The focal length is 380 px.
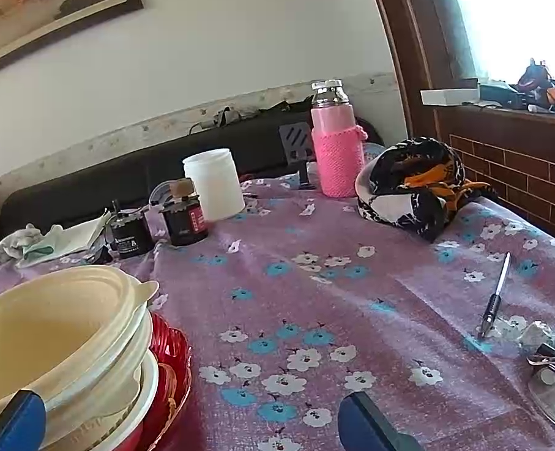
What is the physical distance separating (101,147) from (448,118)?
1.592m

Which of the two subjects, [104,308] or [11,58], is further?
[11,58]

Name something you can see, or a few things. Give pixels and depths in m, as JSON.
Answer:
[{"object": "pen", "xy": [494, 302], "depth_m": 0.267}, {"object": "red plates", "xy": [170, 348], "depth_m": 0.208}]

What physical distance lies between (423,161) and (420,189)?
0.198 feet

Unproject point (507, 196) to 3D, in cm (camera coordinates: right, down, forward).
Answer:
(73.0, -12.1, 102.1)

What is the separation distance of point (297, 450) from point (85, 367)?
0.404ft

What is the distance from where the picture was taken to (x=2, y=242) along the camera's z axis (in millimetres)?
662

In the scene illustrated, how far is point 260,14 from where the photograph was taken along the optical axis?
167.8 cm

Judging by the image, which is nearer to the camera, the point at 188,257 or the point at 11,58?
the point at 188,257

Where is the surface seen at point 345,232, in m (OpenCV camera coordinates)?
(0.083, 0.007, 0.457)

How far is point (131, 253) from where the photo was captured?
1.729 ft

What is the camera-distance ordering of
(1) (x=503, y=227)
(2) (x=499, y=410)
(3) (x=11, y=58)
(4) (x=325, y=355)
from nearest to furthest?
(2) (x=499, y=410) → (4) (x=325, y=355) → (1) (x=503, y=227) → (3) (x=11, y=58)

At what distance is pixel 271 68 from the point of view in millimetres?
1766

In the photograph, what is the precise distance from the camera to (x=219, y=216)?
61.1 cm

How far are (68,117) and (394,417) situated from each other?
196.0 centimetres

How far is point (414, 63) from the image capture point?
1559 mm

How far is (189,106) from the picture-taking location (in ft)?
5.764

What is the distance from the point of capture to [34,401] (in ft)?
0.282
